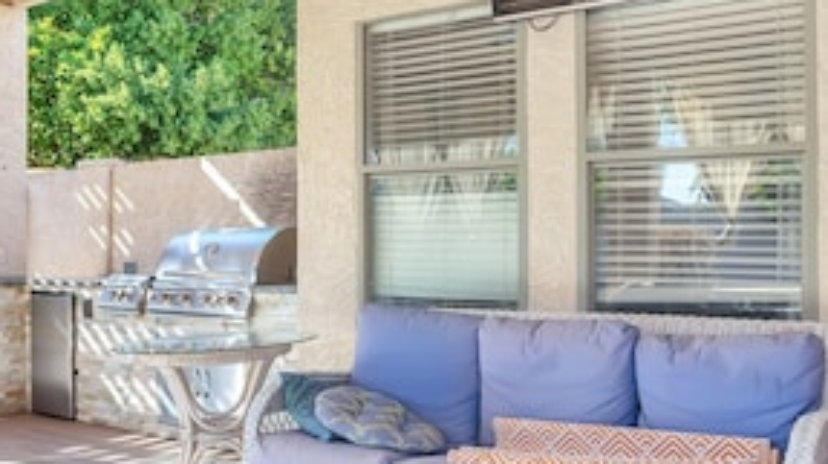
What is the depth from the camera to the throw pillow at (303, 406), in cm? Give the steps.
Opposite edges: (280, 382), (350, 382)
True span across the line of sight: about 26.4 cm
Span in the image = 350 - 280 = 70 px
Focal length: about 930 px
Depth = focal length * true span / span in the image = 930 * 26.4 / 70 = 350.7 cm
